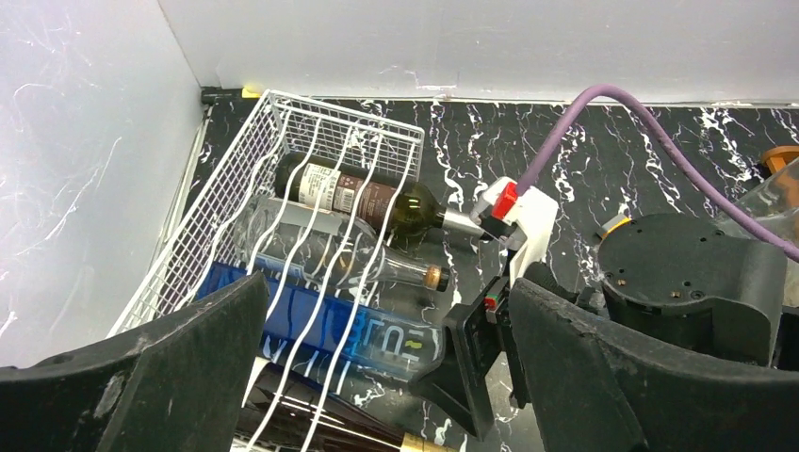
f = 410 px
the wine bottle at <350, 430> horizontal side vs hand: left
fingertip plane to the wine bottle at <350, 430>: 2.3cm
